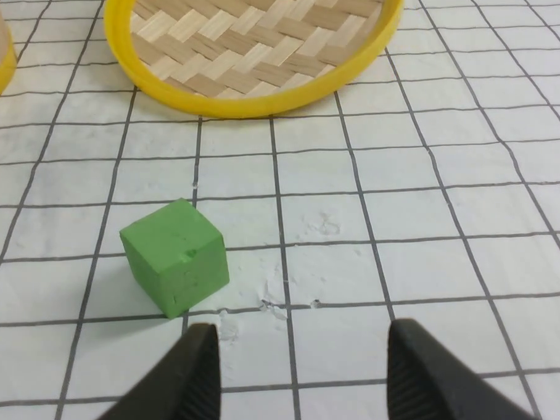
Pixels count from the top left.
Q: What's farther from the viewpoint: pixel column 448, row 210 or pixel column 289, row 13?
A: pixel column 289, row 13
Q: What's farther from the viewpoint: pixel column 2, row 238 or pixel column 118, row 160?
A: pixel column 118, row 160
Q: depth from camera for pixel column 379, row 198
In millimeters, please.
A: 313
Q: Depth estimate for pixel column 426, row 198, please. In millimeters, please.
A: 313
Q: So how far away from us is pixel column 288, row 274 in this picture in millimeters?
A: 275
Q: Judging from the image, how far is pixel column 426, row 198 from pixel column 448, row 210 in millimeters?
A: 14
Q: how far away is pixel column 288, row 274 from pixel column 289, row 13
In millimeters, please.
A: 239
